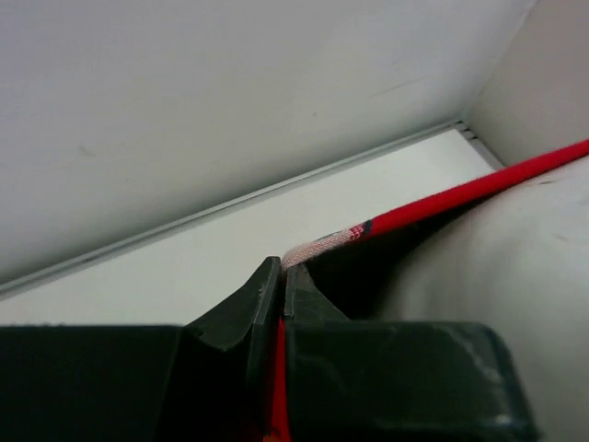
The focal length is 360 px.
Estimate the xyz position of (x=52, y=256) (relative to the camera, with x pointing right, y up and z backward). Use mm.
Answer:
(-435, -54, -634)

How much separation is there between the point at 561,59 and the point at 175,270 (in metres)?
0.799

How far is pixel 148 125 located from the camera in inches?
20.50

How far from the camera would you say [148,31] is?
0.417 m

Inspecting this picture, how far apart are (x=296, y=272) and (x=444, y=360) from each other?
93 millimetres

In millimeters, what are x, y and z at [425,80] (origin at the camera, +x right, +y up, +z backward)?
(269, 304, -747)

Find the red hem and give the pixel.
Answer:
(442, 198)

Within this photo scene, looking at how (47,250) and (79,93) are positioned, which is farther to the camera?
(47,250)

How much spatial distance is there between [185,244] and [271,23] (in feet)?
1.331

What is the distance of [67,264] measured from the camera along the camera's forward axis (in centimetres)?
65.4

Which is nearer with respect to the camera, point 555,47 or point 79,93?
point 79,93

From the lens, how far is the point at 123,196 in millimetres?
609

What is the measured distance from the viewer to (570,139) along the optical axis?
688 mm

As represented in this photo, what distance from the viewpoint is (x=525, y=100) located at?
28.77 inches

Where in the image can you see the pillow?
(525, 276)

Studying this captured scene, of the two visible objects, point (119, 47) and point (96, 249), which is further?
point (96, 249)

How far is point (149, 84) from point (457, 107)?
2.448 feet

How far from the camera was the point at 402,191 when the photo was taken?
2.542ft

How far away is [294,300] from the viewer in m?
0.097
